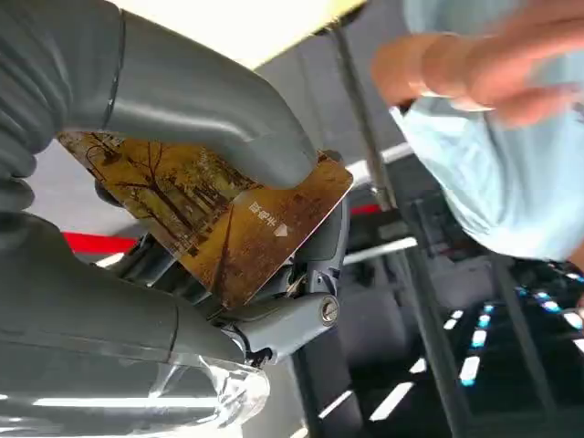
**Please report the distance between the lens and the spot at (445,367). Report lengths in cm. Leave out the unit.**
311

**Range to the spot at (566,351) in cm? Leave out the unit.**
286

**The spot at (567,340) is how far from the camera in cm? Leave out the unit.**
287

